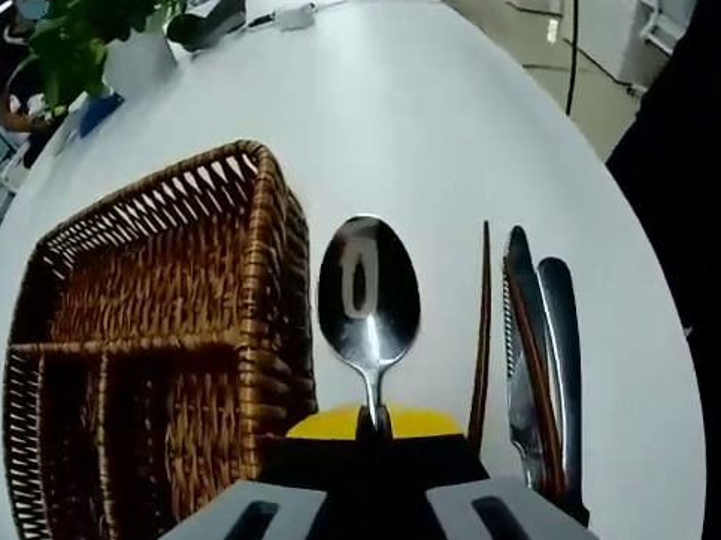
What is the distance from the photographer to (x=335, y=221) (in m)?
0.167

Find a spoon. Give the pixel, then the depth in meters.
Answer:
(369, 297), 0.135 meters

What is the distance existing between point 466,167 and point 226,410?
0.592 ft

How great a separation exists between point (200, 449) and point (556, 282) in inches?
7.28

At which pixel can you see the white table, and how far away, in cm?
[423,100], 21.0 cm

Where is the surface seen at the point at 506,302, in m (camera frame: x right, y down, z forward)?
(0.066, 0.014, 0.131)

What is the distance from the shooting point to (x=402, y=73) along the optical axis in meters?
0.236

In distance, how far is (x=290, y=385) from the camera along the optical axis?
0.353ft

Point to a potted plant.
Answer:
(108, 2)

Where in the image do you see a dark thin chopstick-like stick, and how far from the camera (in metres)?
[484, 322], 0.128 metres

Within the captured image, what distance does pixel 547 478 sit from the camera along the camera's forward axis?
0.090 metres

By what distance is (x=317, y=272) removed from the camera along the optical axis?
0.506ft

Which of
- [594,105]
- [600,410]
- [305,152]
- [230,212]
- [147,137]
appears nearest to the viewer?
[600,410]

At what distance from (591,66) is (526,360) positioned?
8.292ft

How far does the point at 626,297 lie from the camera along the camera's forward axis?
0.388 feet

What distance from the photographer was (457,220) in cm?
15.5

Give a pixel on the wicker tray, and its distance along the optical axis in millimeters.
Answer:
(153, 355), 110 millimeters

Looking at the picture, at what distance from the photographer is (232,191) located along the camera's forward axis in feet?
0.531

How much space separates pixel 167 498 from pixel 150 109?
1.488 ft

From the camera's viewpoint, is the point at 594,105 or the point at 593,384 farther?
the point at 594,105

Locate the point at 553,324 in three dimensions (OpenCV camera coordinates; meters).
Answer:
(0.085, 0.024, 0.120)

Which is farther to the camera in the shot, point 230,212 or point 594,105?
point 594,105
